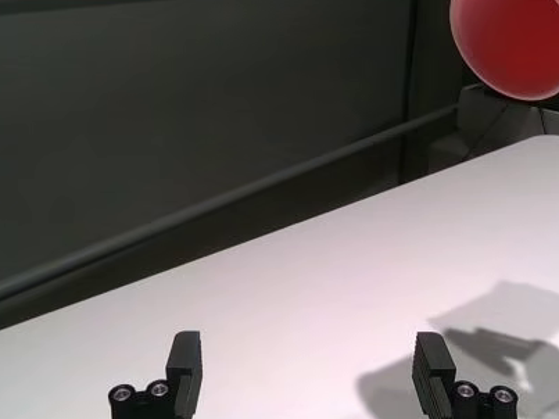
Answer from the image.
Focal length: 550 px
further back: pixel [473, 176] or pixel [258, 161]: Pixel [258, 161].
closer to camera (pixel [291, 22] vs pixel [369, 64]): Pixel [291, 22].
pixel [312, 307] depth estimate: 44.6 cm.
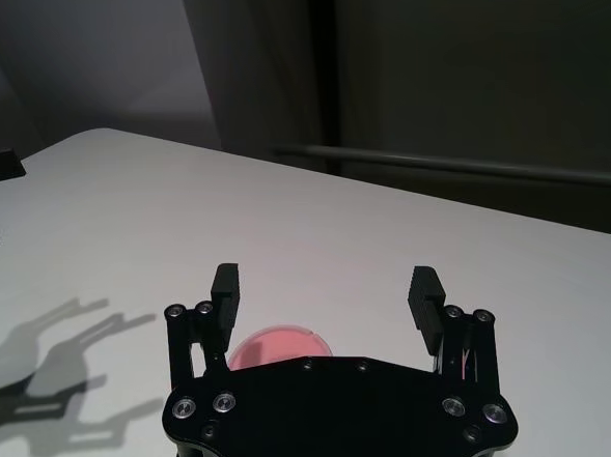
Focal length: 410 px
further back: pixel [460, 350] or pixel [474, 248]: Pixel [474, 248].
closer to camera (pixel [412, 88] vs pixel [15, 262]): Pixel [15, 262].
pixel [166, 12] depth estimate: 54.6 cm.
